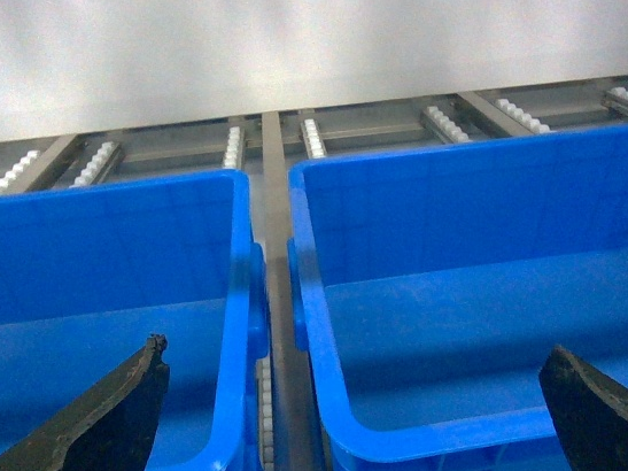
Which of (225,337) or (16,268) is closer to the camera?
(225,337)

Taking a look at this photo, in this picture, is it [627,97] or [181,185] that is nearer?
[181,185]

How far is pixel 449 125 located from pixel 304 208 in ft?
2.240

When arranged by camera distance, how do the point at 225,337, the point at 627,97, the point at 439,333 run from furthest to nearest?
the point at 627,97
the point at 439,333
the point at 225,337

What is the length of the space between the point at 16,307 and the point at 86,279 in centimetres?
9.5

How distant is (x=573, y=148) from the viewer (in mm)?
484

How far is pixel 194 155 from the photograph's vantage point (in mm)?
1074

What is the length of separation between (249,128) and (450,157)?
68.5 centimetres

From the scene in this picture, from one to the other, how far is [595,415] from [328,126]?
3.448ft

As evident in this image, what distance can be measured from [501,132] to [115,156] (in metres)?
0.821

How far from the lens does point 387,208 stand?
49.3 cm

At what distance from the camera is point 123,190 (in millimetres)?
449

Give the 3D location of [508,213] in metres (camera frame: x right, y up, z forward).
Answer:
(0.218, 0.025, 0.518)

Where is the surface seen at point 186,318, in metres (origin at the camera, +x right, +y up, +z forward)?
(-0.142, -0.094, 0.512)

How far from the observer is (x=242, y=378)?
247 mm

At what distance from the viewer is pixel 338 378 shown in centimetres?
23.8

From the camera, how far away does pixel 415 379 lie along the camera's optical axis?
43.7cm

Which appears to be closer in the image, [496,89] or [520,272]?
[520,272]

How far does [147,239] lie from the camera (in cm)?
48.4

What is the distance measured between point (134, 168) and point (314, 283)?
87.6 cm

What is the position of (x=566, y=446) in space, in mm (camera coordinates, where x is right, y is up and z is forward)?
(51, -43, 91)

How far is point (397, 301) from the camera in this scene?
1.695 ft

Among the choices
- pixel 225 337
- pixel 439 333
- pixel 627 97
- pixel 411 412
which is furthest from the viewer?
pixel 627 97
